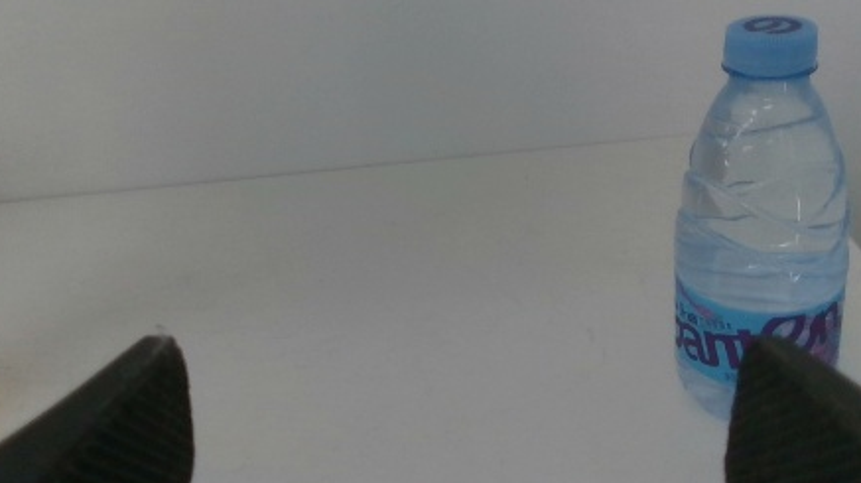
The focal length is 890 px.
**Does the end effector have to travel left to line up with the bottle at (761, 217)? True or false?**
false

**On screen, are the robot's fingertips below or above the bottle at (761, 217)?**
below

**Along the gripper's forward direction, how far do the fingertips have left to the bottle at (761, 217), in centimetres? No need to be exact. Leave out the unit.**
21

